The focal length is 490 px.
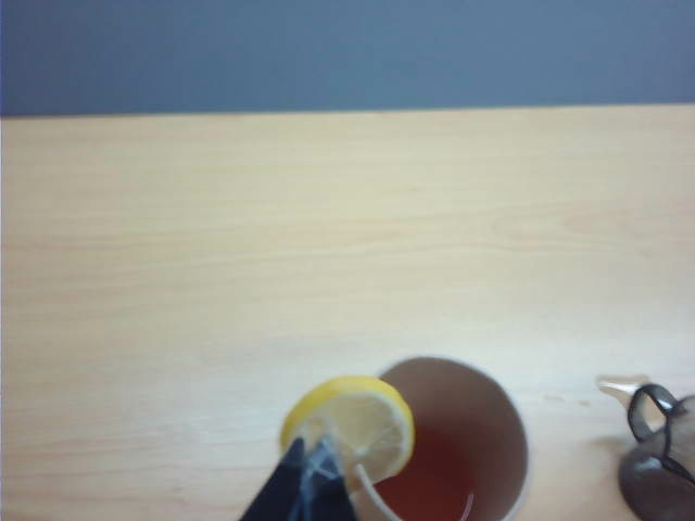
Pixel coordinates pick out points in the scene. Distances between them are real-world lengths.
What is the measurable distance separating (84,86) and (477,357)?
1.428ft

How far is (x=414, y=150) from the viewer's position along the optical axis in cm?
49.1

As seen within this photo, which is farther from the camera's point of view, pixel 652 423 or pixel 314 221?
pixel 314 221

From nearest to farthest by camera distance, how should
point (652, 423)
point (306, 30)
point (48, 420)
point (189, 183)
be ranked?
point (48, 420) < point (652, 423) < point (189, 183) < point (306, 30)

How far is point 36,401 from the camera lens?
0.949ft

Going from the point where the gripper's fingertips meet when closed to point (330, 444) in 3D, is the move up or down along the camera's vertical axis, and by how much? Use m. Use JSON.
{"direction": "down", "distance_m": 0.031}

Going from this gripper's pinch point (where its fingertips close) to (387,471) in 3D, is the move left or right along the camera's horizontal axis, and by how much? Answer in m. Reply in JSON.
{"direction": "right", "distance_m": 0.021}

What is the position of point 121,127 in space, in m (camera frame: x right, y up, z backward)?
(-0.228, 0.130, -0.479)

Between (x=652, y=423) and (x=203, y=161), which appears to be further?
(x=203, y=161)

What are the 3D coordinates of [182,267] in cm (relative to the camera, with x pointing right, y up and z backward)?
(-12.9, -0.4, -36.6)

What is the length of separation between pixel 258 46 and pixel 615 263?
0.372 m

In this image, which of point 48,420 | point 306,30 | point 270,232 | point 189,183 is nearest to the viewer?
point 48,420

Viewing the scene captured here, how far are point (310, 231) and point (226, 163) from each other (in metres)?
0.117

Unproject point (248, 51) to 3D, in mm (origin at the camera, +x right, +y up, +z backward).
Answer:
(-103, 200, -470)

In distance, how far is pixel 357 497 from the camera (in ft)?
0.613

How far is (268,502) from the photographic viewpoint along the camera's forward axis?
0.079 m

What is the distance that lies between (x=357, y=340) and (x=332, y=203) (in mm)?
142

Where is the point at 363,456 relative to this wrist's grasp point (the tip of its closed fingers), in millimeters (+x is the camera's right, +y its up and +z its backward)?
(12, -36, -92)

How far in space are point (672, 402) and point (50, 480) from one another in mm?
334

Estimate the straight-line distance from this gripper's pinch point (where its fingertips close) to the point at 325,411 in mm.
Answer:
91

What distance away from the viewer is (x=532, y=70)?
53.2 cm

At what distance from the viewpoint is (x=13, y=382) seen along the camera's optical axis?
0.296 meters

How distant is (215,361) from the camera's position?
31.6cm

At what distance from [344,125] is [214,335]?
0.908ft

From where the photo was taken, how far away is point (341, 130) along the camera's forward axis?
19.85 inches

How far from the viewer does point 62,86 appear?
468 millimetres

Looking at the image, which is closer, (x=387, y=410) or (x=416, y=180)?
(x=387, y=410)
